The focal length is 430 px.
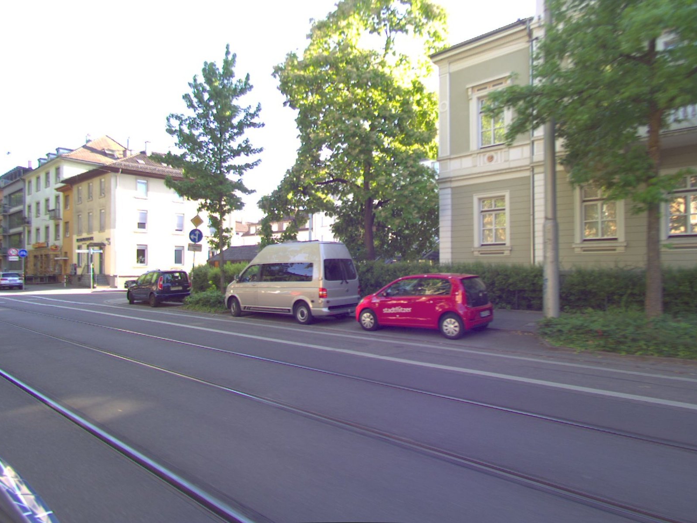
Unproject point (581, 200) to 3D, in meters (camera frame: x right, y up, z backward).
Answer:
(7.50, 1.91, -13.91)

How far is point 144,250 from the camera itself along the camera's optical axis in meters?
38.8

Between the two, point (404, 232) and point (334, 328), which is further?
point (404, 232)

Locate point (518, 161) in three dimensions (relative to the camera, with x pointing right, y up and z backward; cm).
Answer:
(608, 347, -1547)

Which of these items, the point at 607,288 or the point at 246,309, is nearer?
the point at 607,288

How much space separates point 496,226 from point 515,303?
10.6 ft

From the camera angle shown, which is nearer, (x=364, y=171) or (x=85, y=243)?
(x=364, y=171)

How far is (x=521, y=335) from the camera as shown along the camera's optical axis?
32.6 ft

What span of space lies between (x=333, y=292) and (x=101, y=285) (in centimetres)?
3134

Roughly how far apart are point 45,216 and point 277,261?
50.7 m

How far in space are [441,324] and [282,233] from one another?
12.7 m

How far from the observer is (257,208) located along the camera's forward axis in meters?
20.5

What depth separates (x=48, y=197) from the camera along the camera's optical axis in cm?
5062

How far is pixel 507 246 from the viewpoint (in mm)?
15599

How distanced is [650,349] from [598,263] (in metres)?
6.65

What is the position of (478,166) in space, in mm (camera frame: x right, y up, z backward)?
(4927, 3482, -16378)

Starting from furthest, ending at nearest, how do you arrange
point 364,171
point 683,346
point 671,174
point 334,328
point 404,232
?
1. point 404,232
2. point 364,171
3. point 334,328
4. point 671,174
5. point 683,346

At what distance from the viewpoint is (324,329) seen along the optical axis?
1176 cm

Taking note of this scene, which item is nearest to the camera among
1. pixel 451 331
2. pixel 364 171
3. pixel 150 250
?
pixel 451 331

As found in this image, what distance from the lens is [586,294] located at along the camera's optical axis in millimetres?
12561

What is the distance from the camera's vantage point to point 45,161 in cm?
5652

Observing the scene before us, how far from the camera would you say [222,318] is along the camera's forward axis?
14.7 meters

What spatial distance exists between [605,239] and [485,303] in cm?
608
